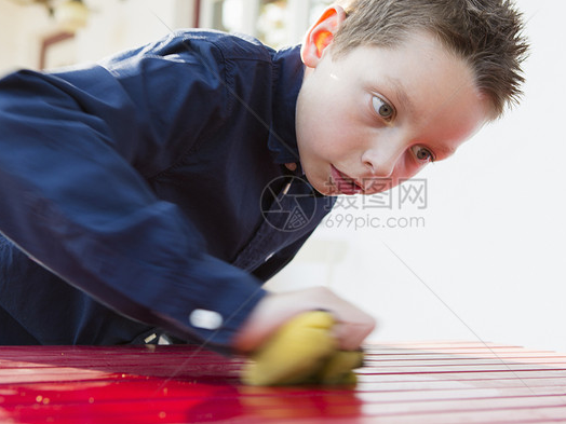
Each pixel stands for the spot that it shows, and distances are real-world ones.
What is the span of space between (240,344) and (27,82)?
310mm

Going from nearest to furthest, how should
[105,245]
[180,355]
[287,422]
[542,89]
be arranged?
[287,422], [105,245], [180,355], [542,89]

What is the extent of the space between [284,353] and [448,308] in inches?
67.7

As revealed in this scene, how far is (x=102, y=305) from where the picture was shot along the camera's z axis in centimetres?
105

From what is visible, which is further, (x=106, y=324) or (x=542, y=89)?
(x=542, y=89)

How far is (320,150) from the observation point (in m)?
1.04

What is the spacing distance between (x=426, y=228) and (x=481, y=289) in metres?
0.31

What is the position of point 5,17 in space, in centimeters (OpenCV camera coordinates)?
(-213, -150, 654)

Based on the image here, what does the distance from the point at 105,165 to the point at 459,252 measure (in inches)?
67.6

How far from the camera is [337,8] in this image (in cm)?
109

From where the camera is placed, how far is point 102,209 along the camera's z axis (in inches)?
27.5

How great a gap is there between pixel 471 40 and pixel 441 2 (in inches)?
2.6

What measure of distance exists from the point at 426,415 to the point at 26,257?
584 mm

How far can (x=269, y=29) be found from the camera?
3556mm

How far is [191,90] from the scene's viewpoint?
0.91 meters

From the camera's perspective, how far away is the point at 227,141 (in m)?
1.01

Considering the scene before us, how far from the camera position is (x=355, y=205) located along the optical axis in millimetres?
2669

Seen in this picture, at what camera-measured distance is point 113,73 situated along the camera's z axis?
0.88m

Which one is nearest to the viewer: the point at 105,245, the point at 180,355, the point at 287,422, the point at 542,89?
the point at 287,422

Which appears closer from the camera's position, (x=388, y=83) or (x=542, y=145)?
(x=388, y=83)

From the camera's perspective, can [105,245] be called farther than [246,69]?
No

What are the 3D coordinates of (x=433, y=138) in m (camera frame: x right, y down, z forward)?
(0.18, -0.09, 1.00)

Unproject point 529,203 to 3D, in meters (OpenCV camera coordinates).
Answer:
(0.63, -0.02, 2.08)
